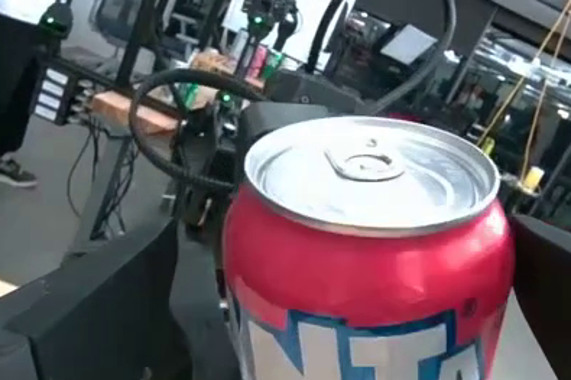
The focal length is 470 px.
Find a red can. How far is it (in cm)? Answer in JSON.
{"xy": [370, 244], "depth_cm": 8.2}
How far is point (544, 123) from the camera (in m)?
3.806
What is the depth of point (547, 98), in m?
3.754
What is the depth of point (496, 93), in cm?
377.3
